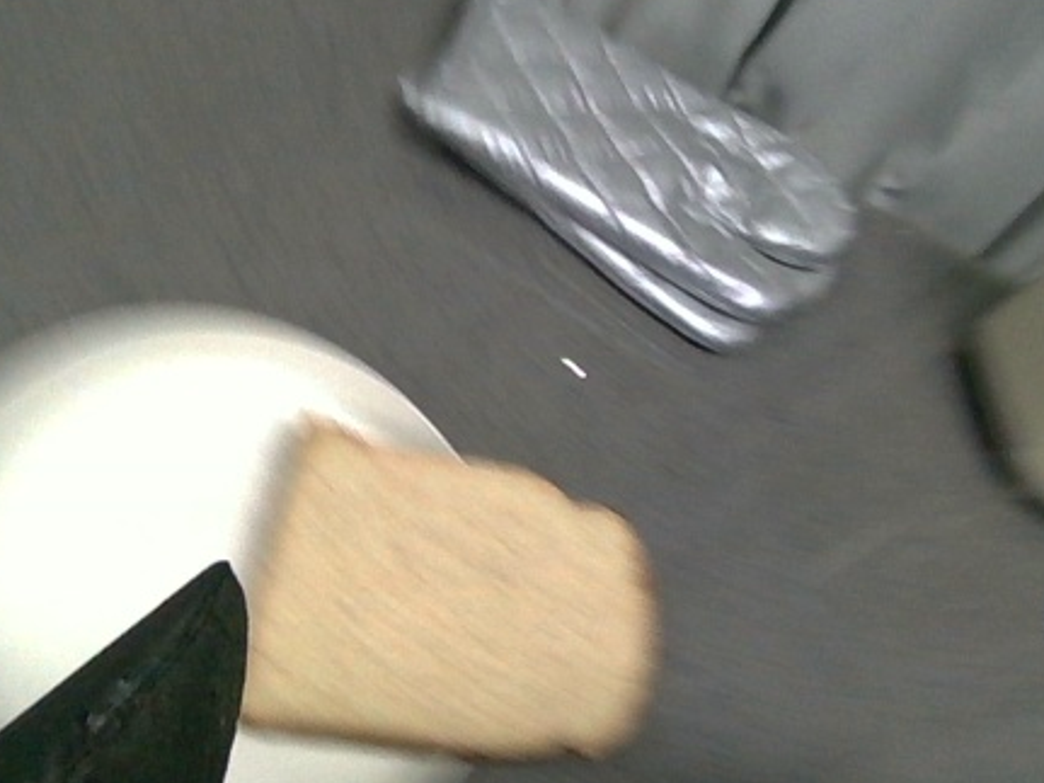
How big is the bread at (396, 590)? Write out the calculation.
Actual size ≈ 14.0 cm
Edge pixels: (255, 571), (658, 626)
Size in the image = √((658 − 255)² + (626 − 571)²) = 407 px
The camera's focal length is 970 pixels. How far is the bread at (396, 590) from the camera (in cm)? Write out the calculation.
Depth = focal length × actual size ÷ size in the image = 970 × 14.0 ÷ 407 = 33.4 cm
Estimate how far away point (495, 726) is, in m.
0.306
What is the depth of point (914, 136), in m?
0.664
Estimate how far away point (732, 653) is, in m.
0.410
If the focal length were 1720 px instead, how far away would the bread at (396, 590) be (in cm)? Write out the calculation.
Depth = focal length × actual size ÷ size in the image = 1720 × 14.0 ÷ 407 = 59.2 cm
